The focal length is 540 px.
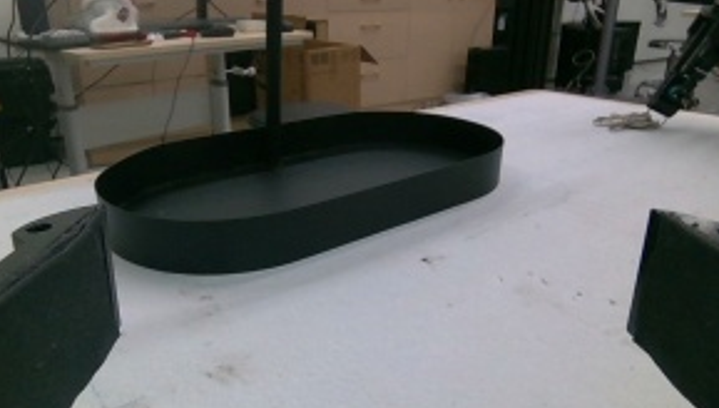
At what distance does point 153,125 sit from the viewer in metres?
1.88

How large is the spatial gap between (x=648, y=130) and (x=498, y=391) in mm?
455

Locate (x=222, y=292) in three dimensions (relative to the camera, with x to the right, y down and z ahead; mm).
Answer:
(-65, 42, 252)

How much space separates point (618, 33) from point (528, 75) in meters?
3.17

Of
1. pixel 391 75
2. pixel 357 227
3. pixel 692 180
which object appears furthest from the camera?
pixel 391 75

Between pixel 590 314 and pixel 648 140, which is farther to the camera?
pixel 648 140

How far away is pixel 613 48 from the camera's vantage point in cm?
412.4

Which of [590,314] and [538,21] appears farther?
[538,21]

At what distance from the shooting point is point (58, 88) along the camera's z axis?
62.37 inches

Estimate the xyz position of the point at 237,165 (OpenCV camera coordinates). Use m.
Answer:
(-0.094, -0.030, 0.409)

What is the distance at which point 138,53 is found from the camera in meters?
1.31

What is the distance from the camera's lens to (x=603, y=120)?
1.918 feet

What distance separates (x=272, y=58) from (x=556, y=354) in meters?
0.28

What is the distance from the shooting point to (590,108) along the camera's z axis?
0.66 m

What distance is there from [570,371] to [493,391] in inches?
1.35

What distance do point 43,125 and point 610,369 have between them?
257.8 cm

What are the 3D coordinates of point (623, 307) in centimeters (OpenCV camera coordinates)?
(11.8, 4.7, 25.3)

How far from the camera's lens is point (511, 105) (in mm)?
661

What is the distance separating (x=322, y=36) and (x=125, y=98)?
52.53 inches

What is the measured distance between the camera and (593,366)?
0.698 feet

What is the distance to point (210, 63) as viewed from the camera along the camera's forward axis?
2.03 m

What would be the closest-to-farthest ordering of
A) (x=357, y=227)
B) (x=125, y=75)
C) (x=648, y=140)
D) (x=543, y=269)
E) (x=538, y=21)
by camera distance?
(x=543, y=269), (x=357, y=227), (x=648, y=140), (x=538, y=21), (x=125, y=75)

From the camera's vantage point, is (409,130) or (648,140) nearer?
(409,130)
